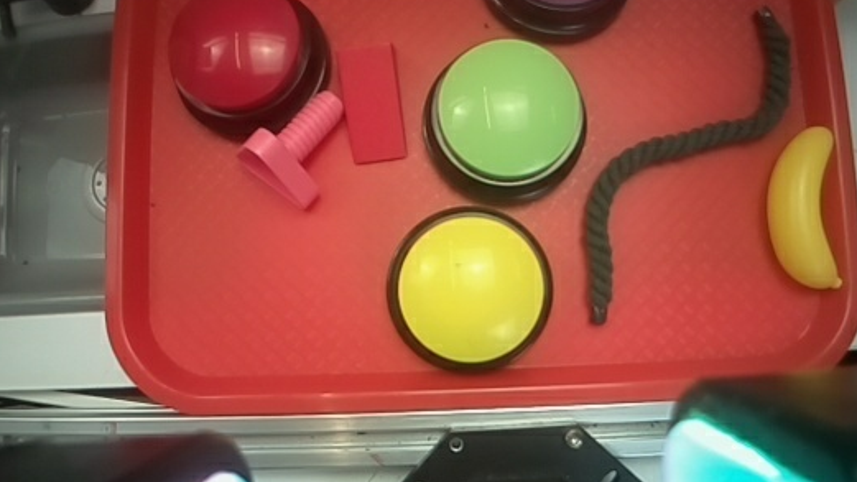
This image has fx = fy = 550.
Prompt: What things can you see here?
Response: There are red, green, yellow and purple round buttons, a pink toy bolt, a red block, a dark rope and a yellow toy banana on a red tray.

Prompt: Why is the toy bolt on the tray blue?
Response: The toy bolt isn't blue; it is pink.

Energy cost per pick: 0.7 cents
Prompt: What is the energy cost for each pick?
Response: 0.7 cents

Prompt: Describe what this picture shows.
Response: A view from above of a red tray holding colourful round buttons, a toy bolt, a flat block, a piece of rope and a toy banana, with parts of a gripper at the bottom edge.

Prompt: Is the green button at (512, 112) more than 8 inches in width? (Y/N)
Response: N

